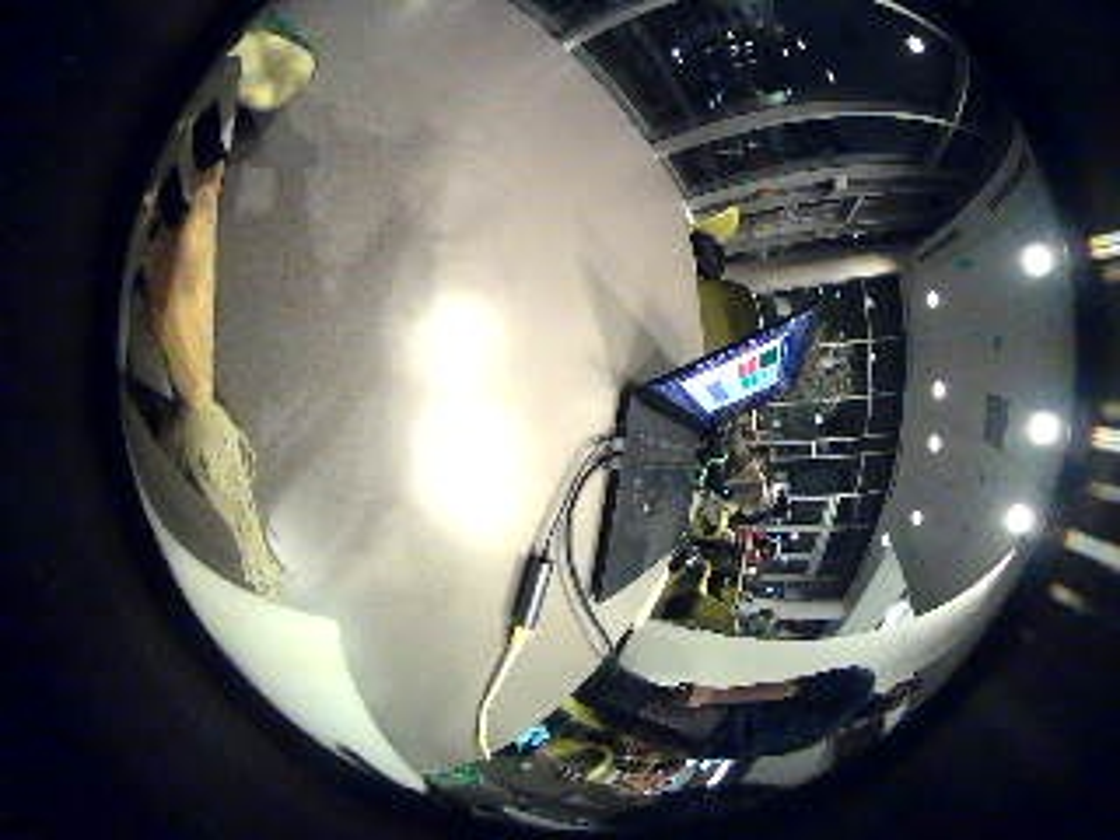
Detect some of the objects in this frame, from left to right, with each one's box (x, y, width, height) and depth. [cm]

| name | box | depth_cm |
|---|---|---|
| black laptop | [592, 308, 224, 294] | 37.7 |
| yellow chair | [693, 206, 49, 39] | 176.3 |
| yellow chair | [696, 280, 64, 74] | 94.7 |

